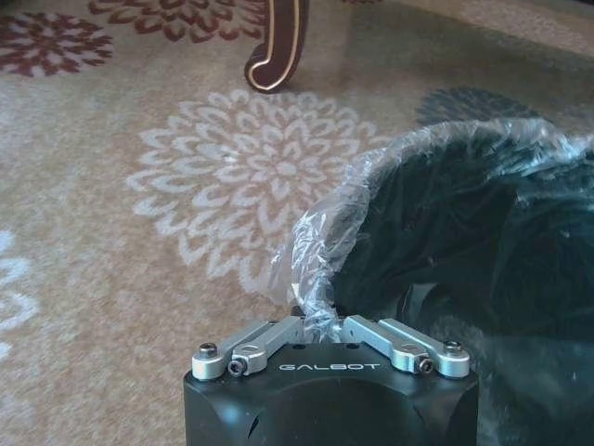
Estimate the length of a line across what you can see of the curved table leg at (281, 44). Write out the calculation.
Real span ≈ 6.5 cm
Endpoints: (265, 39), (301, 51)
Span in the image = sqrt((301 - 265)^2 + (51 - 39)^2) = 38 px
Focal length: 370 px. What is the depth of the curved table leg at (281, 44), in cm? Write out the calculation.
Distance from the camera = focal length * real span / span in the image = 370 * 6.5 / 38 = 63.3 cm
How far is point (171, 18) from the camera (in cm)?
79.5
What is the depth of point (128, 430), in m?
0.332
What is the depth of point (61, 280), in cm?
40.4
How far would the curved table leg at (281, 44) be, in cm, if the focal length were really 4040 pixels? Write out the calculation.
Distance from the camera = focal length * real span / span in the image = 4040 * 6.5 / 38 = 691.1 cm
